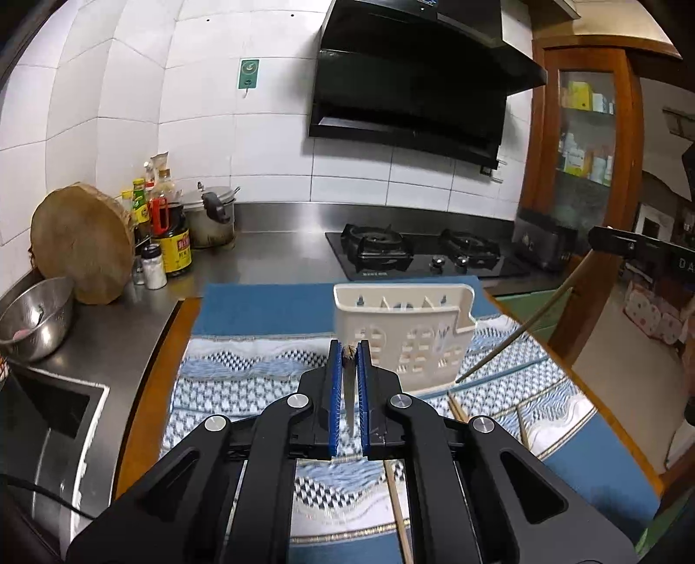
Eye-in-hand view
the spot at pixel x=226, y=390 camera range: 12.6 in
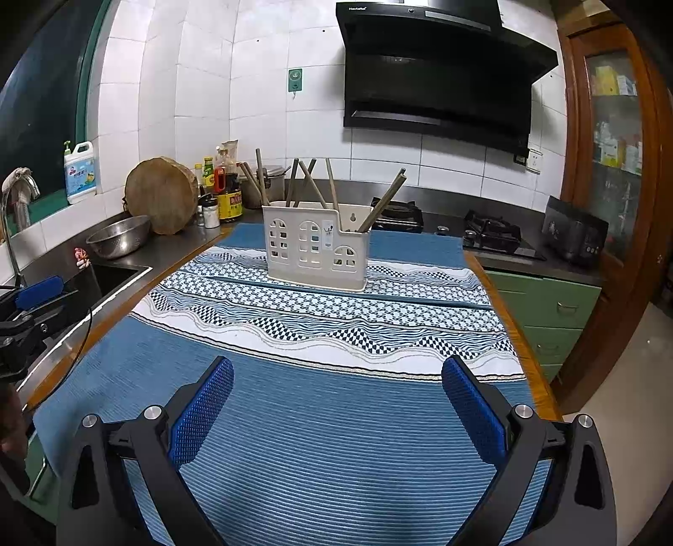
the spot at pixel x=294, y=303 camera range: 17.2 in
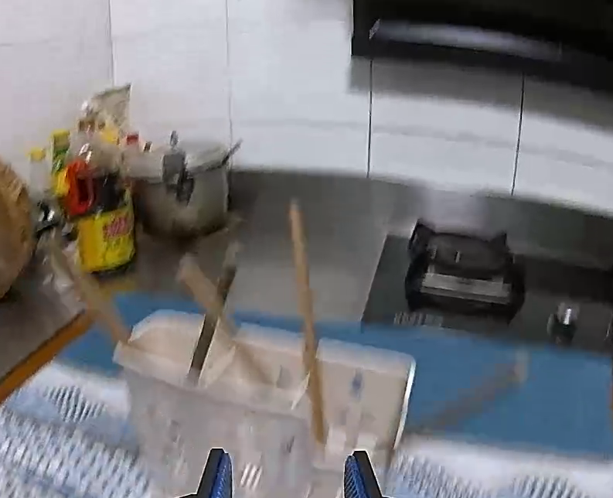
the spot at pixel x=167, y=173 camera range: 33.6 in
